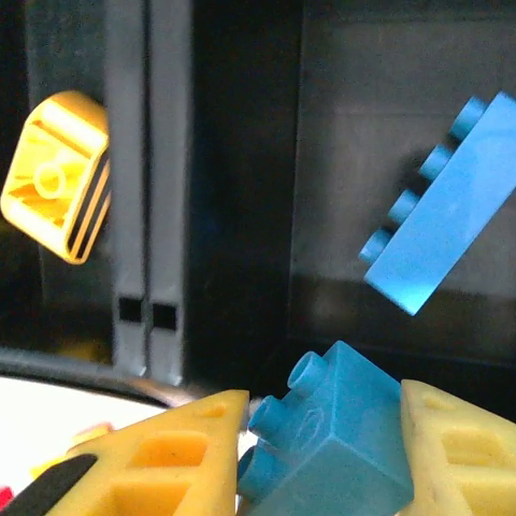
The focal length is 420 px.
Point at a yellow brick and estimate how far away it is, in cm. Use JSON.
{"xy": [54, 178], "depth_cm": 16.2}
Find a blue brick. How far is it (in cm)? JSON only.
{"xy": [333, 436], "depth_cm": 6.5}
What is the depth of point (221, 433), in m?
0.07
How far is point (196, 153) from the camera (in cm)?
8.9
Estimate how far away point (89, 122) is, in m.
0.16
